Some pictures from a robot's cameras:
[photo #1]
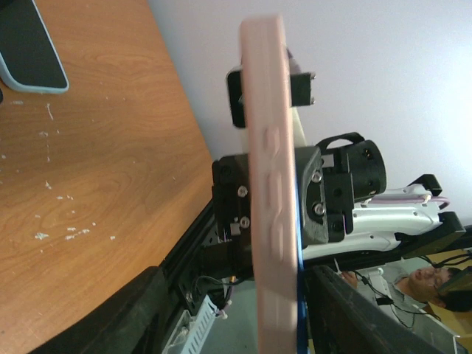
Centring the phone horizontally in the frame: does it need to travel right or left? right
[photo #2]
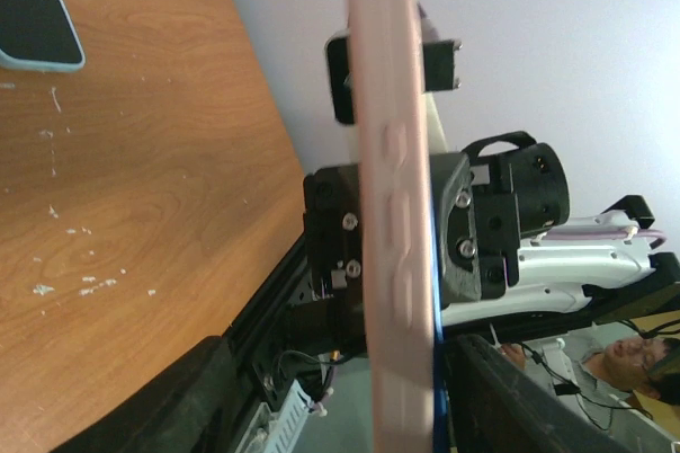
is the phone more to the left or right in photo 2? left
